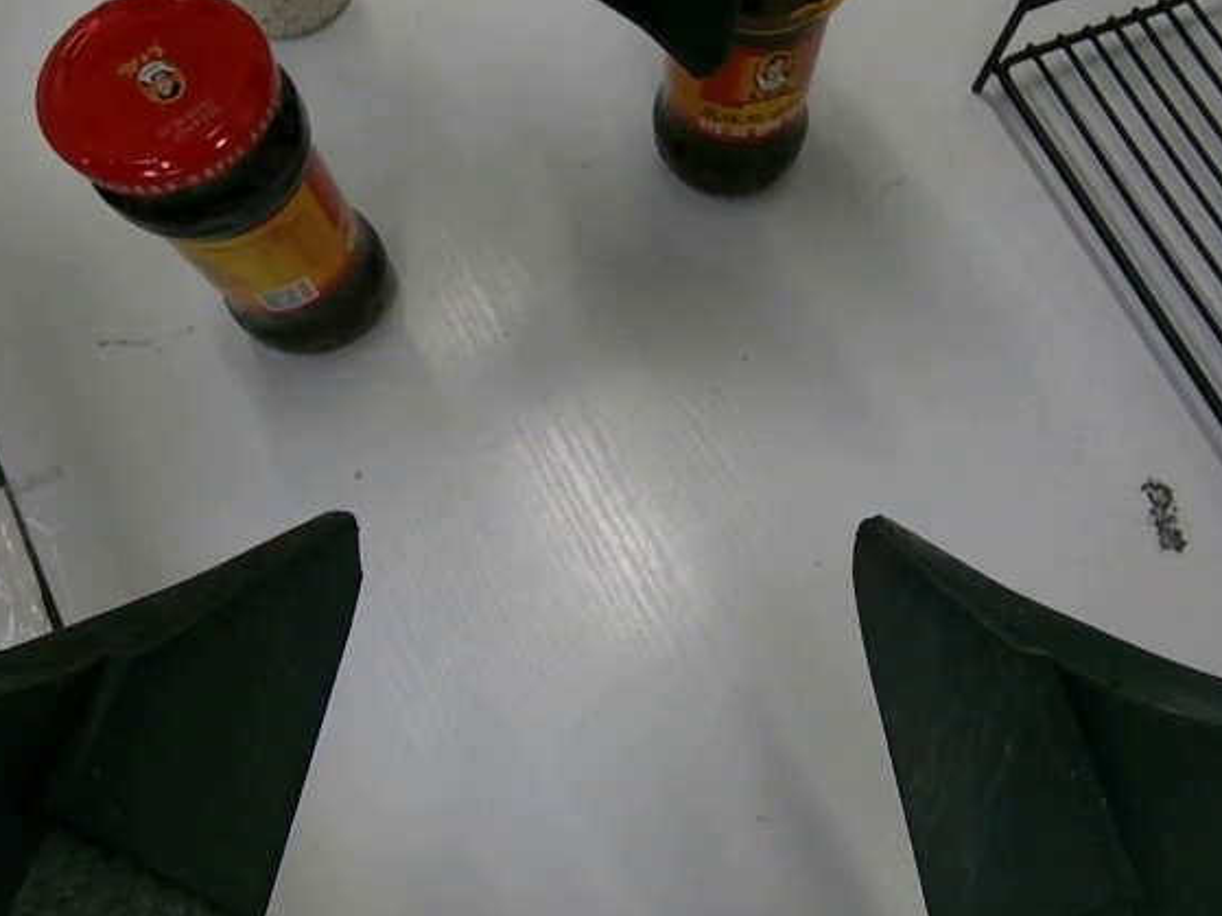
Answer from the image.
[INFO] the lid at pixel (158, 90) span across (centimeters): 6.4
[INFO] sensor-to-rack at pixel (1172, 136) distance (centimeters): 38.0
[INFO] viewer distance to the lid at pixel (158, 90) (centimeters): 23.5
